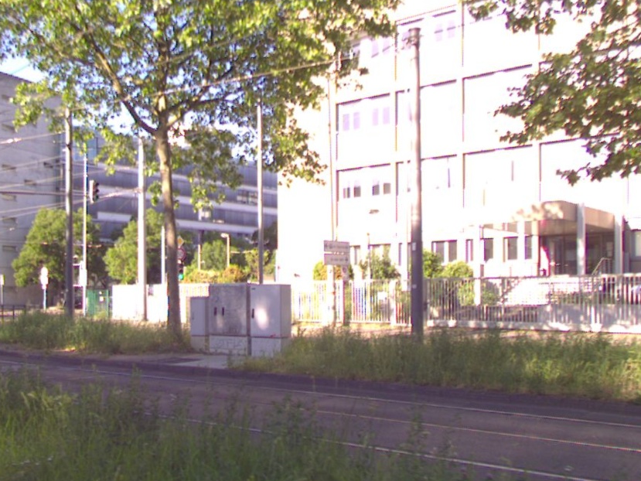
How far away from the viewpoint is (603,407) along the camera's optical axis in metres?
10.1

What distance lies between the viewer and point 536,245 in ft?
155

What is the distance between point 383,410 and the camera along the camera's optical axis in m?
9.98

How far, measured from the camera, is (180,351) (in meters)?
16.6

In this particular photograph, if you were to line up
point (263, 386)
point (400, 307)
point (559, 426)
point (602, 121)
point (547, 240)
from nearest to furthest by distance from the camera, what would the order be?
point (559, 426)
point (263, 386)
point (602, 121)
point (400, 307)
point (547, 240)

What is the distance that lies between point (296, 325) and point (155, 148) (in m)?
8.64

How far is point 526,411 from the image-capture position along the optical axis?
33.4ft

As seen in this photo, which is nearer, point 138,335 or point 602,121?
point 602,121

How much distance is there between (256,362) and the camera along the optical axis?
548 inches

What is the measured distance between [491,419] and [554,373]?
7.16 feet

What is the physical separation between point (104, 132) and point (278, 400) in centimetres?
1362

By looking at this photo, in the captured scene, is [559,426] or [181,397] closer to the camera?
[559,426]

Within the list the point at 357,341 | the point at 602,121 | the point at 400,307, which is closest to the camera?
the point at 357,341

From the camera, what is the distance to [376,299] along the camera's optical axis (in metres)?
34.6

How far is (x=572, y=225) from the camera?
134 ft

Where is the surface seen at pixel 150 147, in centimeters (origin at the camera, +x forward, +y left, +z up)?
(2204, 494, 264)

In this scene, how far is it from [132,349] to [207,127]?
21.8 feet

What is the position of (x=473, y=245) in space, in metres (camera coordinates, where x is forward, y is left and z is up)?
(40.73, -7.62, -0.30)

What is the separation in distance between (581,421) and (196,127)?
44.2 ft

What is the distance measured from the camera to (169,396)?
11342 millimetres

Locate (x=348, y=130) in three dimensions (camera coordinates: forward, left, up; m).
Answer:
(55.44, -1.78, 7.51)

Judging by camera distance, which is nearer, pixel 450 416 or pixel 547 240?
pixel 450 416

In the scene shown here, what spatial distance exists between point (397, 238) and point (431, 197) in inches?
135
